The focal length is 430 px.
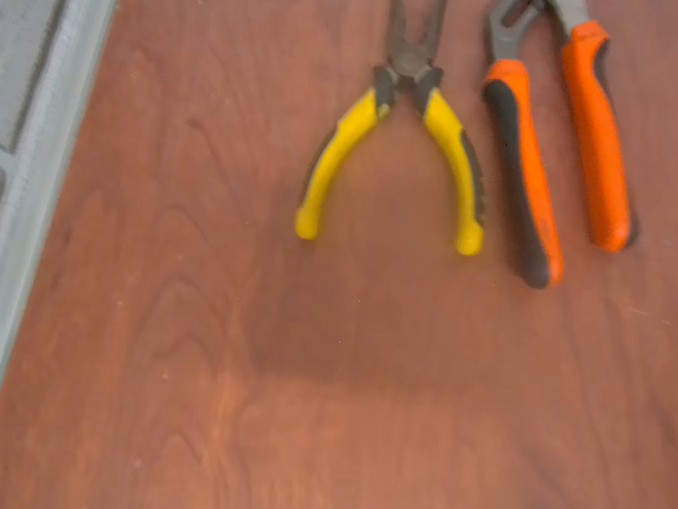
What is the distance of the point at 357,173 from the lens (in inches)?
9.60

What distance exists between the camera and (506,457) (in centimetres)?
19.4

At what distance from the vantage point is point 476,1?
0.883 ft

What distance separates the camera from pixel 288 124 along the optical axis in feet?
0.853

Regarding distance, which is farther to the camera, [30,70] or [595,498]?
[30,70]

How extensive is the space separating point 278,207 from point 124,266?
9.5 cm

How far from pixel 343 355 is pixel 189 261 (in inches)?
3.94

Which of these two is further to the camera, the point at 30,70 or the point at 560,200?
the point at 30,70

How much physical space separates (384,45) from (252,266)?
5.77 inches

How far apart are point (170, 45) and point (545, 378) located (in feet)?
0.952

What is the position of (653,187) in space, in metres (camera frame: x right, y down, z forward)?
(0.155, -0.030, 0.223)

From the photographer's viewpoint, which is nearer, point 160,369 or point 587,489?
point 587,489

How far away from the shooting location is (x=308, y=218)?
0.227 m

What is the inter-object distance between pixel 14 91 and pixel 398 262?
1.011 feet

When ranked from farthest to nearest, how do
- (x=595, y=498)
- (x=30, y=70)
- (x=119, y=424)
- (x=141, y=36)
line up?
1. (x=30, y=70)
2. (x=141, y=36)
3. (x=119, y=424)
4. (x=595, y=498)

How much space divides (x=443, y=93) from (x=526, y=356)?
14.1 cm

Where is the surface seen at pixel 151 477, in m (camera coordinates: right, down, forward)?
(-0.094, 0.105, 0.209)

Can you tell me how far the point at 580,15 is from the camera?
243 millimetres

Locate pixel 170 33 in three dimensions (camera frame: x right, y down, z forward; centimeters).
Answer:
(-11.2, -13.7, 29.5)

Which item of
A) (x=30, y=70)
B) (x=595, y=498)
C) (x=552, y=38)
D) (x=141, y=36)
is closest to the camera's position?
(x=595, y=498)

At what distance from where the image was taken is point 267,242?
23.9 cm

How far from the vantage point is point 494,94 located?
232 millimetres

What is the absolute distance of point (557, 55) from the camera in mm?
251
